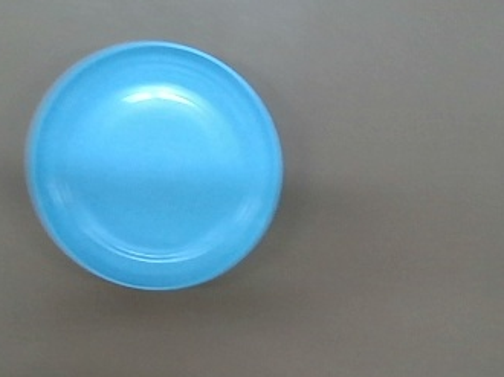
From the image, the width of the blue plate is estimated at 0.20 metres.
